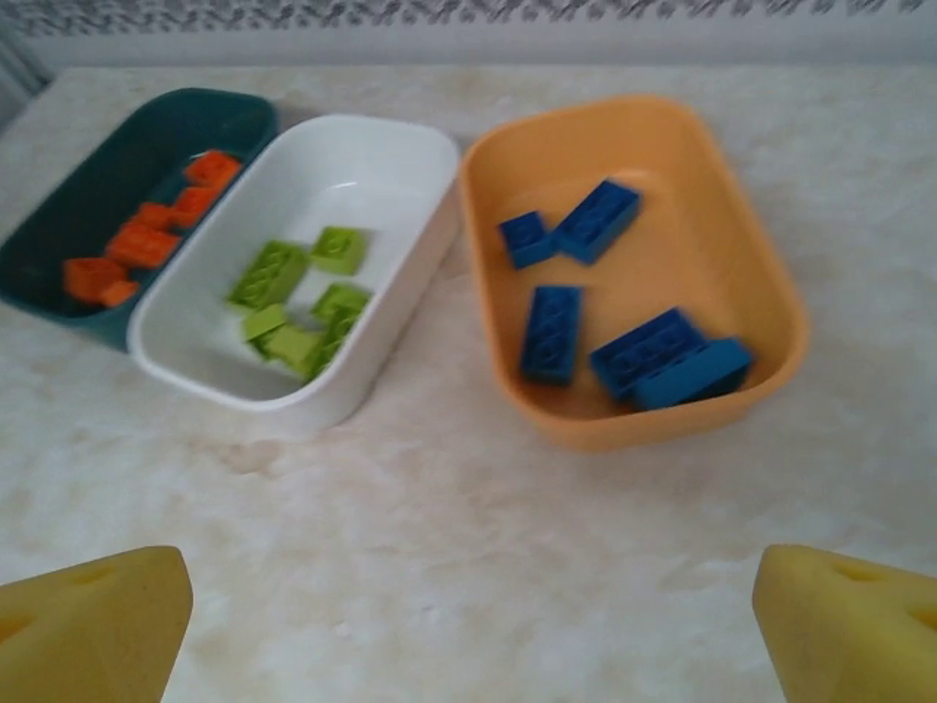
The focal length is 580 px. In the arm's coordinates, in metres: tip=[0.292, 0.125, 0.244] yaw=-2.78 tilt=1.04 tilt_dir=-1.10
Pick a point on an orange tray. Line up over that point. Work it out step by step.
Orange tray: pixel (697, 252)
Going straight down, the gripper lands at: (557, 681)
Offset right in the picture ≈ 0.120 m
Offset up in the picture ≈ 0.254 m
Picture right, in the arm's axes = (cos(yaw), sin(yaw)) = (cos(-2.78), sin(-2.78)) = (-0.935, -0.354)
Picture up, in the arm's axes = (-sin(yaw), cos(yaw)) = (0.354, -0.935)
Move = offset right · picture right + offset up · picture up = 0.120 · (-0.935, -0.354) + 0.254 · (0.354, -0.935) = (-0.022, -0.280) m
Target = tip + move = (0.292, 0.125) + (-0.022, -0.280) = (0.270, -0.155) m
Distance to move = √((-0.022)² + (-0.280)²) = 0.281 m
Lined up before moving (within 0.02 m)? 0.281 ≥ 0.02, so no
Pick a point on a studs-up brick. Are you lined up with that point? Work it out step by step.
Studs-up brick: pixel (548, 355)
Going straight down, the gripper lands at: (557, 681)
Offset right in the picture ≈ 0.012 m
Offset up in the picture ≈ 0.177 m
Picture right, in the arm's axes = (cos(yaw), sin(yaw)) = (cos(-2.78), sin(-2.78)) = (-0.935, -0.354)
Picture up, in the arm's axes = (-sin(yaw), cos(yaw)) = (0.354, -0.935)
Move = offset right · picture right + offset up · picture up = 0.012 · (-0.935, -0.354) + 0.177 · (0.354, -0.935) = (0.051, -0.170) m
Target = tip + move = (0.292, 0.125) + (0.051, -0.170) = (0.343, -0.045) m
Distance to move = √(0.051² + (-0.170)²) = 0.177 m
Lined up (within 0.02 m)? 0.177 ≥ 0.02, so no
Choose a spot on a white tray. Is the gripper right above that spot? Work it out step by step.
White tray: pixel (372, 175)
Going straight down, the gripper lands at: (557, 681)
Offset right in the picture ≈ -0.115 m
Offset up in the picture ≈ 0.362 m
Picture right, in the arm's axes = (cos(yaw), sin(yaw)) = (cos(-2.78), sin(-2.78)) = (-0.935, -0.354)
Picture up, in the arm's axes = (-sin(yaw), cos(yaw)) = (0.354, -0.935)
Move = offset right · picture right + offset up · picture up = -0.115 · (-0.935, -0.354) + 0.362 · (0.354, -0.935) = (0.236, -0.298) m
Target = tip + move = (0.292, 0.125) + (0.236, -0.298) = (0.528, -0.173) m
Distance to move = √(0.236² + (-0.298)²) = 0.380 m
Lined up (within 0.02 m)? 0.380 ≥ 0.02, so no
